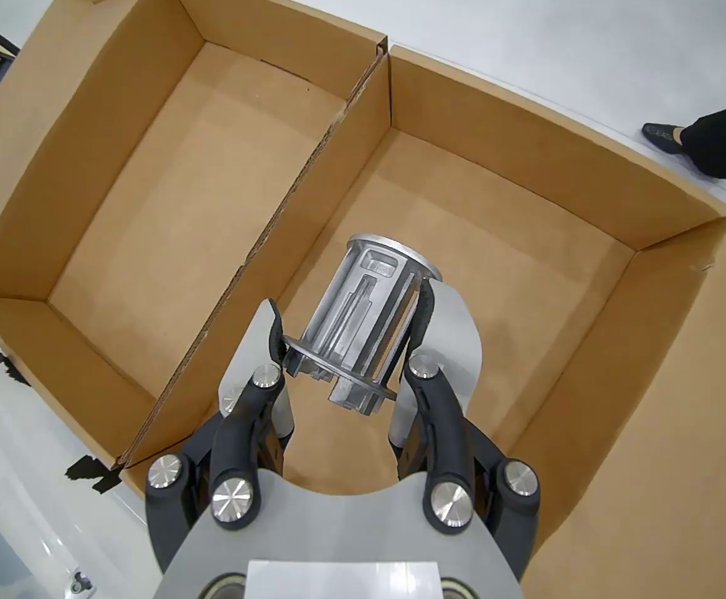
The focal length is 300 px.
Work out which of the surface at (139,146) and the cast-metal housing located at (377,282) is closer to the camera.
the cast-metal housing located at (377,282)

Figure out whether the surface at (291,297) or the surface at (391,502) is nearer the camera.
the surface at (391,502)

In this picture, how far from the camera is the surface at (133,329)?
249 mm

